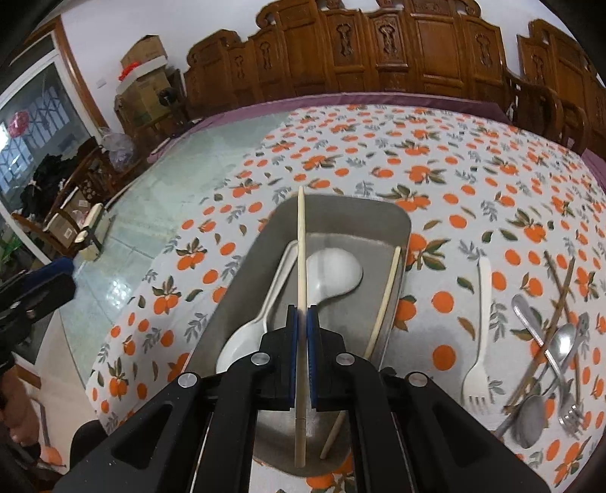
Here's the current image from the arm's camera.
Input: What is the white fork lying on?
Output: the orange-patterned tablecloth
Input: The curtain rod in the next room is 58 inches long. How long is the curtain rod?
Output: 58 inches
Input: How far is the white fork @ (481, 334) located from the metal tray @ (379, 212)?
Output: About 142 mm apart.
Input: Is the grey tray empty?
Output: No, it has utensils in it.
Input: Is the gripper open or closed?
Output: The gripper is closed around a chopstick.
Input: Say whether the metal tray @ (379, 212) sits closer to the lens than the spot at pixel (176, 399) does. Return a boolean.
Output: False
